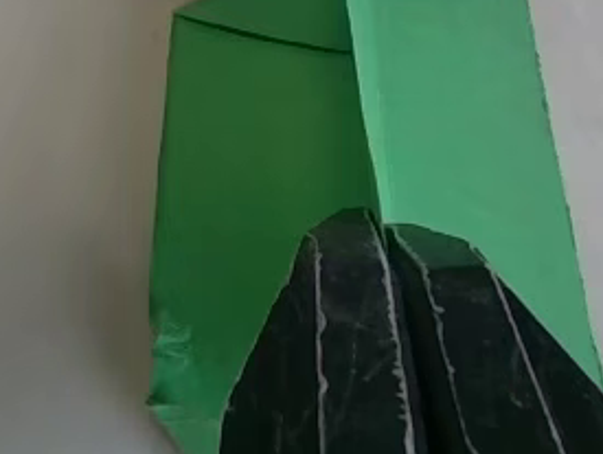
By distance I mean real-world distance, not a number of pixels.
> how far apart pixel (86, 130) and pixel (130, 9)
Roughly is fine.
2 centimeters
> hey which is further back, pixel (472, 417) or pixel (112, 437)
Pixel (112, 437)
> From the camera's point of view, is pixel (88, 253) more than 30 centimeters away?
No
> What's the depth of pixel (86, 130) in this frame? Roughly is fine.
12 centimeters
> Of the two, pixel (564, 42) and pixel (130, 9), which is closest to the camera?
Pixel (130, 9)
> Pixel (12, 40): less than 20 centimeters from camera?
Yes
